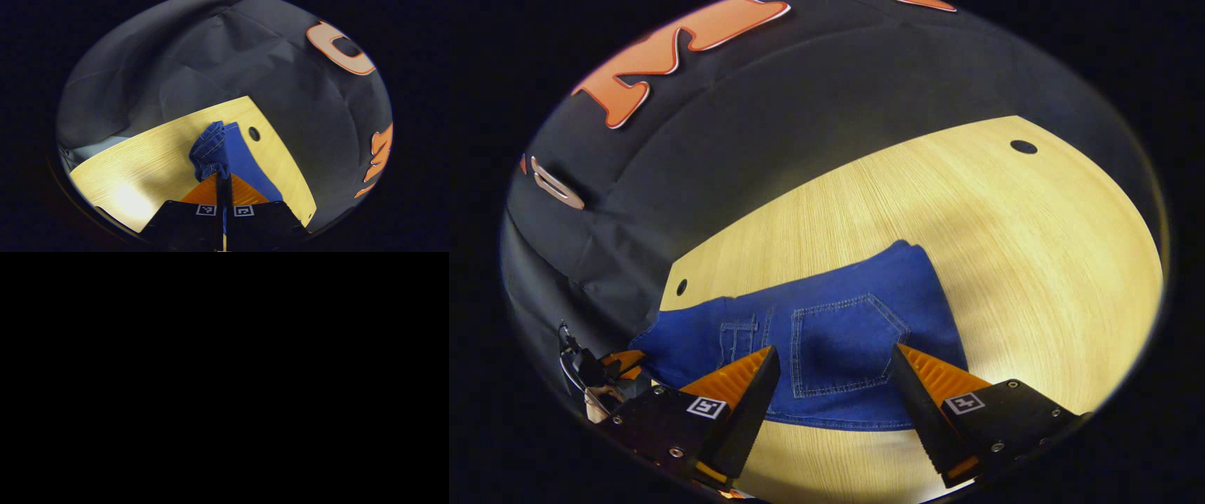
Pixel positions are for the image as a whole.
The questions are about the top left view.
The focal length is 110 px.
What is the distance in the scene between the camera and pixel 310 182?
1.406ft

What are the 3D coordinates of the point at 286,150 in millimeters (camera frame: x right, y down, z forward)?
(288, 110, 446)

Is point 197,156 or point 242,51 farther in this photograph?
point 242,51

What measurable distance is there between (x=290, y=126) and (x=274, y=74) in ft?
0.781

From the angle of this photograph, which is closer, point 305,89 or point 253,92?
point 305,89

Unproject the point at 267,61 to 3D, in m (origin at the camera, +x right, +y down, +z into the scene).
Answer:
(0.159, -0.280, 0.317)

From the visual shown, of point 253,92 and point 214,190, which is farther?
point 253,92

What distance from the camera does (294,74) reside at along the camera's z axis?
0.961 feet

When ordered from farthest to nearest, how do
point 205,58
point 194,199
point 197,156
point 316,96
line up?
1. point 205,58
2. point 316,96
3. point 197,156
4. point 194,199

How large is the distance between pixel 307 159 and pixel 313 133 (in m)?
0.158

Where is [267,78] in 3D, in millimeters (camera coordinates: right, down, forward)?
(165, -216, 362)

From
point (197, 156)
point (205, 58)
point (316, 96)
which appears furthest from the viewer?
point (205, 58)

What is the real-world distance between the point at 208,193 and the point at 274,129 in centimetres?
44.4

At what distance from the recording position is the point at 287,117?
0.395 metres

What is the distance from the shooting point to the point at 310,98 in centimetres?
29.6

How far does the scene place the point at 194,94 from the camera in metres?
0.477

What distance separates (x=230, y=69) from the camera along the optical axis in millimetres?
393

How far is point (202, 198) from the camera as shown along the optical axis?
0.244 ft

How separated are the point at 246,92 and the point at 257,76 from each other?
93 mm

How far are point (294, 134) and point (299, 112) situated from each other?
0.375ft

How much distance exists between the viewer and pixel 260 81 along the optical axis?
15.12 inches

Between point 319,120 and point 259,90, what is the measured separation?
0.273m

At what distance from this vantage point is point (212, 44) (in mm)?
320
